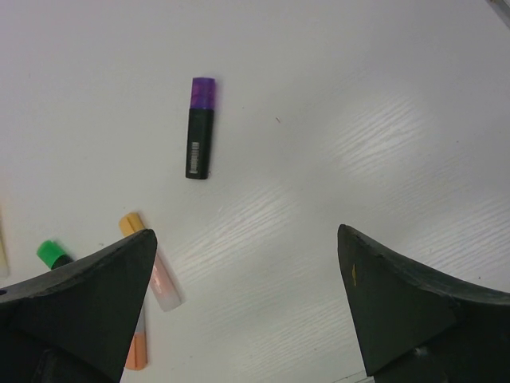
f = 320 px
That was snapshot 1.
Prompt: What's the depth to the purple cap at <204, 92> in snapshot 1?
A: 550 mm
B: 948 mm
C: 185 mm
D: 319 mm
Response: D

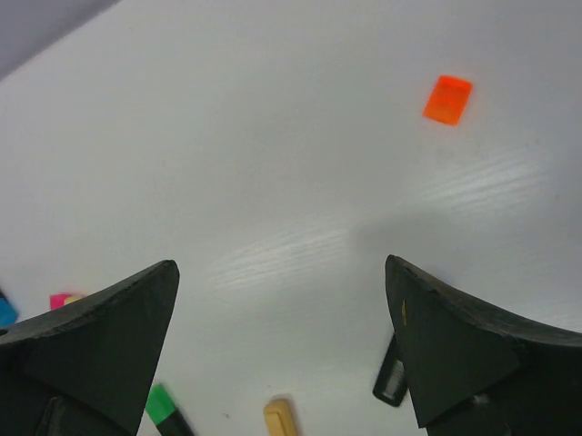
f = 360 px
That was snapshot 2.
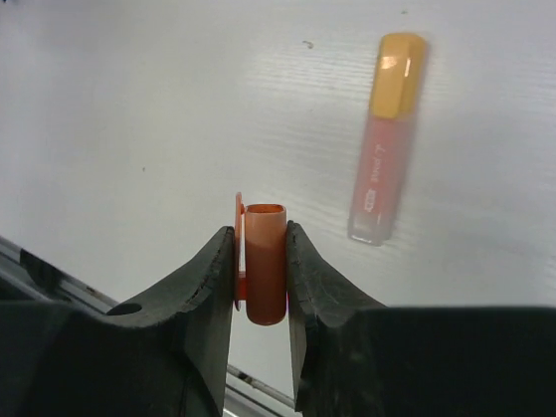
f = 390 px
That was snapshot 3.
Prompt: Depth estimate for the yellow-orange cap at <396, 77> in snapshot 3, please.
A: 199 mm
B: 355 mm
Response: A

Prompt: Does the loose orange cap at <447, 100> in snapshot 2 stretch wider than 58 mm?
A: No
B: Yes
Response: A

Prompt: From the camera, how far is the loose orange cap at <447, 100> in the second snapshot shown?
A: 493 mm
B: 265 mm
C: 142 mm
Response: B

